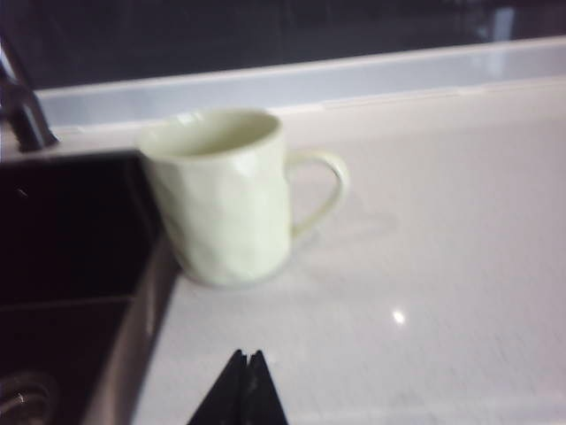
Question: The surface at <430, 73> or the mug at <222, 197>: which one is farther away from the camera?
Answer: surface at <430, 73>

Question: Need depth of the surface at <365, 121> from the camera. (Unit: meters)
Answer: 0.512

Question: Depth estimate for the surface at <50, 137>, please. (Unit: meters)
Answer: 0.544

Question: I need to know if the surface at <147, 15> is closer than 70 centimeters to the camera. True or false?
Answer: True

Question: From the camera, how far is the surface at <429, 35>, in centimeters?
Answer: 56.1

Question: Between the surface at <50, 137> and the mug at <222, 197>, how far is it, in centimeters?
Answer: 43.7

